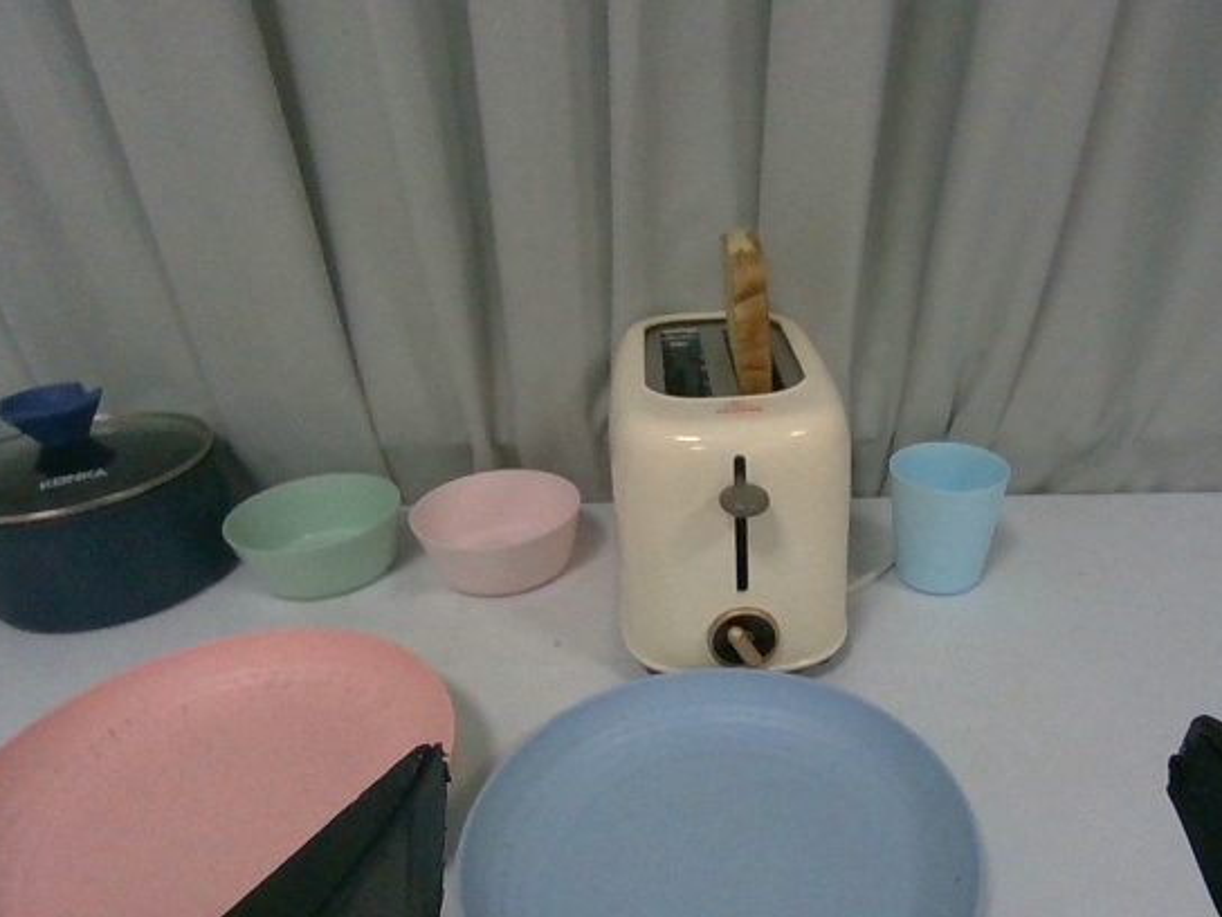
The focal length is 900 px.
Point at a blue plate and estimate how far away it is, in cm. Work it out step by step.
Location: (717, 875)
Opposite edges: (459, 874), (980, 874)
Size in pixels = 980 - 459 = 521 px
Actual size ≈ 22.7 cm
Depth = focal length · actual size / size in pixels = 900 · 22.7 / 521 = 39.2 cm
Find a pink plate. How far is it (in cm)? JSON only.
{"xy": [153, 796], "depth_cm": 45.6}
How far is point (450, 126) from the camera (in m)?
0.569
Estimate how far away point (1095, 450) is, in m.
0.710
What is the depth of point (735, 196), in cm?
59.3
